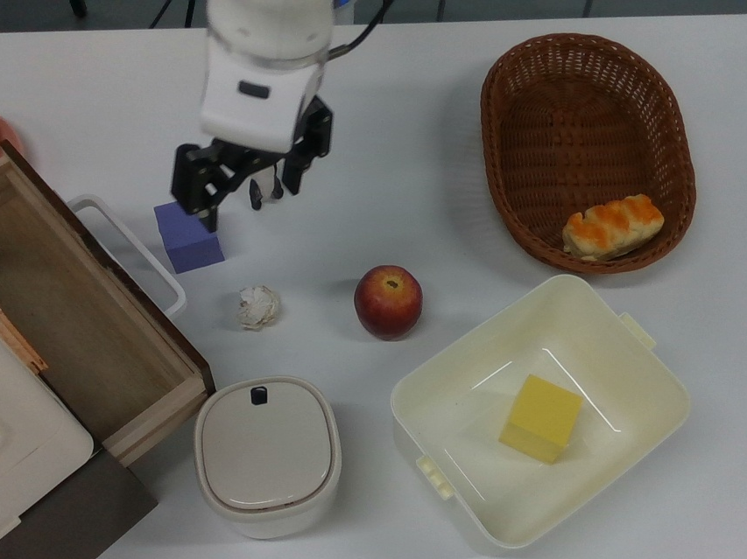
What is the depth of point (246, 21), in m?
0.50
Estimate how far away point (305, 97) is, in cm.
55.1
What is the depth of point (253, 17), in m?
0.50
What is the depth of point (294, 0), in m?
0.48
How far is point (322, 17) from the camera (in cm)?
51.7
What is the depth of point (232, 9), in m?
0.50
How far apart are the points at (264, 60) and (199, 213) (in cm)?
19.7
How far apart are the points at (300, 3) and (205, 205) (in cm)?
22.3
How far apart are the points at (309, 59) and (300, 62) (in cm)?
0.7
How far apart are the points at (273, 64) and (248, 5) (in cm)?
4.5
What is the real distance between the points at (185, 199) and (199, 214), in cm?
4.2
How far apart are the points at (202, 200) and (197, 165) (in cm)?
5.6
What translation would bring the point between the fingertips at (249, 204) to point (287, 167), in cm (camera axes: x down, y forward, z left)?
-3.4, -0.3, -3.6
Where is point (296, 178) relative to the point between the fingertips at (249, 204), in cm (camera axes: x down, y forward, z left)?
-2.3, -0.5, -4.5
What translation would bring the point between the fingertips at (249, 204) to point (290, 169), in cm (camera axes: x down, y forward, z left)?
-3.2, -0.5, -3.9
